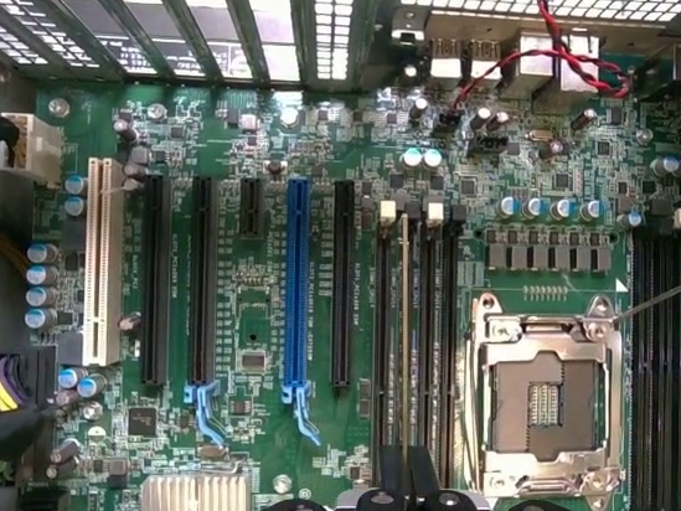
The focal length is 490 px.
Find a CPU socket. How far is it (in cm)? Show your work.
Location: (543, 402)
Edge pixels: (465, 400), (622, 405)
Size in pixels = sqrt((622 - 465)**2 + (405 - 400)**2) = 157 px
Physical size ~ 7.7 cm
Distance from the camera = focal length * physical size / size in pixels = 490 * 7.7 / 157 = 24.0 cm
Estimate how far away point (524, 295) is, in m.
0.231
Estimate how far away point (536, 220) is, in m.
0.232
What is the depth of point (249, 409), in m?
0.219
